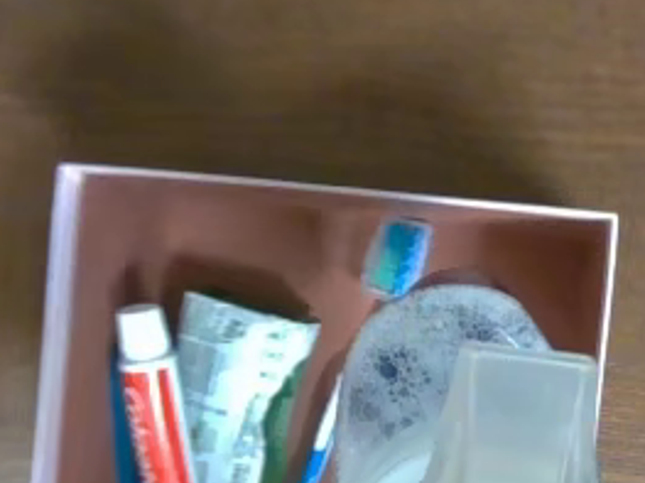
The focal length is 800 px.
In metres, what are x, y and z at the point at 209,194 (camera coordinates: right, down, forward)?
(-0.046, -0.019, 0.349)

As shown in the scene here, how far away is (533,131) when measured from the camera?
1.136ft

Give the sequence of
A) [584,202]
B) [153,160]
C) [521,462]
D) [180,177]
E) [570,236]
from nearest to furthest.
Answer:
[521,462] → [180,177] → [570,236] → [584,202] → [153,160]

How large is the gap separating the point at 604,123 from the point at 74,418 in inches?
9.72

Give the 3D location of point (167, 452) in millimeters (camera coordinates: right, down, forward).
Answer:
(-59, 83, 316)

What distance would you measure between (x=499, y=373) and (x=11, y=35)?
38.2 centimetres

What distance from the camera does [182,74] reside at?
38.5 centimetres

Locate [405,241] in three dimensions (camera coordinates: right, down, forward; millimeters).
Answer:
(37, 0, 345)

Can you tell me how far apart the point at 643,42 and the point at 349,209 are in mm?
147

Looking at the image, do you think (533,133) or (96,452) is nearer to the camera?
(96,452)

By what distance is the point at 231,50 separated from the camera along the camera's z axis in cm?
38.0

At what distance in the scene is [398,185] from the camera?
359 mm

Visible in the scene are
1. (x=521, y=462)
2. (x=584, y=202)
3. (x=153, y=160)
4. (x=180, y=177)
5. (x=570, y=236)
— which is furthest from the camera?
(x=153, y=160)

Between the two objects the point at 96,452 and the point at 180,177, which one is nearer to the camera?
the point at 180,177

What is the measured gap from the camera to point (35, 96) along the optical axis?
1.319ft

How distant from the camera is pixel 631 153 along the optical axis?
0.336 meters

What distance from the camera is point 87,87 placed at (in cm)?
39.6

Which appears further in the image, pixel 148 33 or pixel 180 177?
pixel 148 33

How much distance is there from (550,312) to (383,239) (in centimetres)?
7.9

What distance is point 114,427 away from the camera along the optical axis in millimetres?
333

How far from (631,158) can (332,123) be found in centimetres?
13.3

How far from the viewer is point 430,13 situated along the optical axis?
0.360 metres

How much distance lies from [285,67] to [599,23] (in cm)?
14.1
